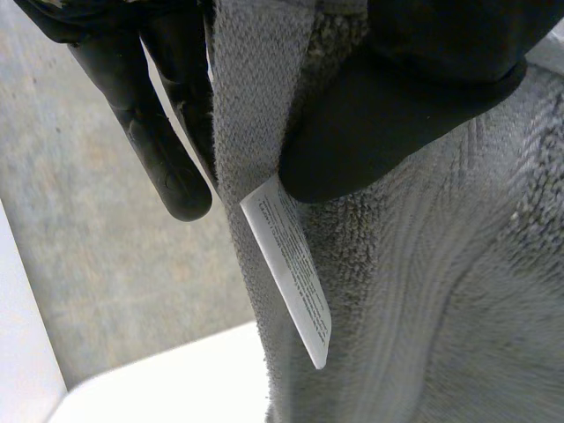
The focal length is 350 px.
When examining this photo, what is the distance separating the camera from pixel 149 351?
0.691 metres

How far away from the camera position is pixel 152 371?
62.7cm

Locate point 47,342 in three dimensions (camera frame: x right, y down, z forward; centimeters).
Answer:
(-43.9, 23.9, 63.8)

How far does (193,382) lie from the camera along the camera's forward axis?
0.554 meters

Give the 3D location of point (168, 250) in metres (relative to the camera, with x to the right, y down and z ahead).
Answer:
(-0.228, 0.073, 0.690)

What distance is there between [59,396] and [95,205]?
348 millimetres

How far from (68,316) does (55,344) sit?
56 millimetres

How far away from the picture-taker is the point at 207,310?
714 mm

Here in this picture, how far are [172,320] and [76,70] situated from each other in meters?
0.507

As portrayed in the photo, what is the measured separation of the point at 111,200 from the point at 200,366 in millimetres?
350

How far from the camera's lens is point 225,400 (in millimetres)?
481

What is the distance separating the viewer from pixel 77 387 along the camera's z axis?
25.43 inches

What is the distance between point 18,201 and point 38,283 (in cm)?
15.6

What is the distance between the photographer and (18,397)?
527mm

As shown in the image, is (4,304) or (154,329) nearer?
(4,304)

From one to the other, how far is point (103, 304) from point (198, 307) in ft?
0.594

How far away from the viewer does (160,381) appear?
22.91 inches

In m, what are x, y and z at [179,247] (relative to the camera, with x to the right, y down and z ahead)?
(-0.208, 0.066, 0.695)

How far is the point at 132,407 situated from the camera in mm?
526
